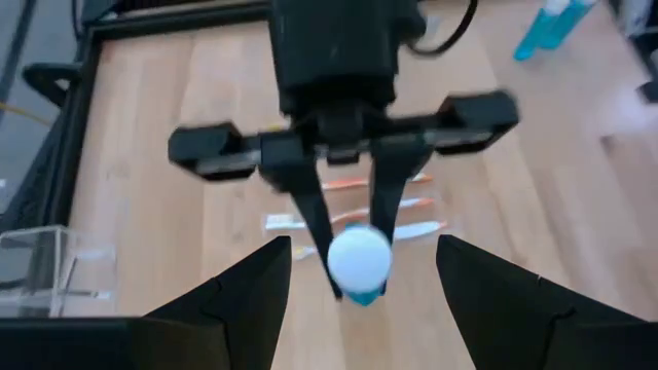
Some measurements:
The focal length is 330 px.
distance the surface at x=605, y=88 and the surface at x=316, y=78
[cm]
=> 45.1 cm
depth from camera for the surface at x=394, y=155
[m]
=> 0.169 m
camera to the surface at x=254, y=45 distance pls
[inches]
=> 18.2 in
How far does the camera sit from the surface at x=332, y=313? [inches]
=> 13.1 in
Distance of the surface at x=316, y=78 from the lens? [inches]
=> 5.6 in
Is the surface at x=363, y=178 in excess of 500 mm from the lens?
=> no
